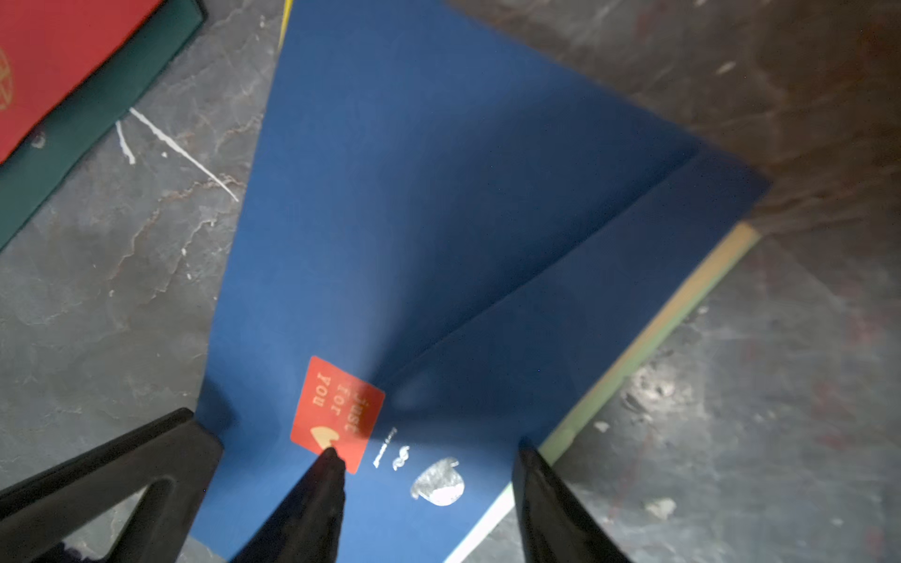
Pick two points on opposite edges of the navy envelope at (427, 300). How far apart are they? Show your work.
Real span ≈ 13.7 cm
Opposite edges: (230, 255), (649, 352)
Span in pixels = √((649 - 230)² + (352 - 255)²) = 430 px
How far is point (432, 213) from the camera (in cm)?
8.6
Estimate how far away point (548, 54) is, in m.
0.07
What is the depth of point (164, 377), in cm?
15.4
